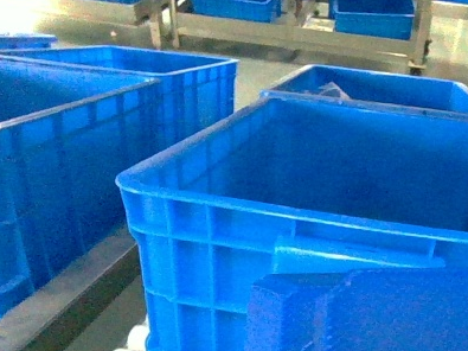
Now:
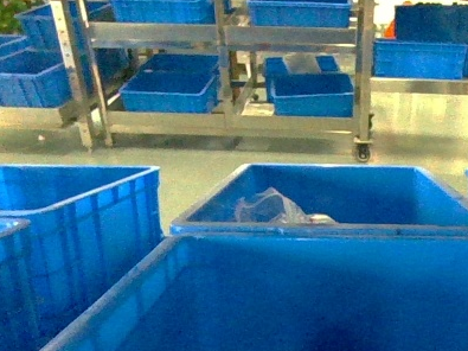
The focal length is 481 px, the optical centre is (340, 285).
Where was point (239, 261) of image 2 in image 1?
[309, 121]
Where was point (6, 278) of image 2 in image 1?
[147, 116]
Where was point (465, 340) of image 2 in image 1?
[464, 200]
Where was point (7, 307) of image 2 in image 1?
[146, 137]
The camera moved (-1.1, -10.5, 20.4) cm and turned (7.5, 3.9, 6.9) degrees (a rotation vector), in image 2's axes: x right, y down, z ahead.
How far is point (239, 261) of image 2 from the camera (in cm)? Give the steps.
Match in image 1: (309, 121)
Lens distortion: small
Corrected for the turn = (309, 121) rotated by (-7.5, -3.9, -6.9) degrees = (262, 194)
Parallax in y = 194 − 261 = -67 px
Pixels from centre = 194 − 285 = -91 px
Depth = (focal length × move down − pixels from centre × move ahead) ÷ parallax = (481 × (-10.5) − (-91) × 20.4) ÷ (-67) = (-5050.5 − (-1856.4)) ÷ (-67) = -3194.1 ÷ (-67) = 47.7 cm
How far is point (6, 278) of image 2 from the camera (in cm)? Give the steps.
Match in image 1: (147, 116)
Lens distortion: small
Corrected for the turn = (147, 116) rotated by (-7.5, -3.9, -6.9) degrees = (100, 206)
Parallax in x = 100 − 6 = 94 px
Pixels from centre = 100 − 340 = -240 px
Depth = (focal length × move right − pixels from centre × move ahead) ÷ parallax = (481 × (-1.1) − (-240) × 20.4) ÷ 94 = (-529.1 − (-4896)) ÷ 94 = 4366.9 ÷ 94 = 46.5 cm
